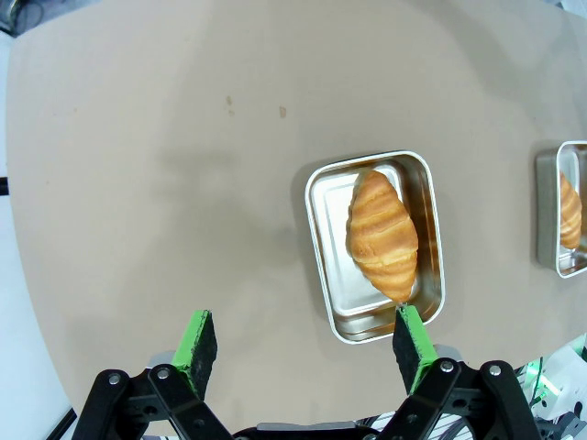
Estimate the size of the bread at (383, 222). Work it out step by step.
Physical span ≈ 12.4 cm
Endpoints: (383, 175), (383, 293)
Apparent span = 293 − 175 = 118 px
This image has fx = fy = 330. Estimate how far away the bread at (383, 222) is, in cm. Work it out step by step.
Depth = focal length × physical span ÷ apparent span = 330 × 12.4 ÷ 118 = 34.7 cm
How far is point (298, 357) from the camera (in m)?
0.380
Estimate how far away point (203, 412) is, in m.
0.078
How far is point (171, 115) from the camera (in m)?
0.332
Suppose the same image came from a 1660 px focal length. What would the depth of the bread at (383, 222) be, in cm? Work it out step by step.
Depth = focal length × physical span ÷ apparent span = 1660 × 12.4 ÷ 118 = 174.4 cm
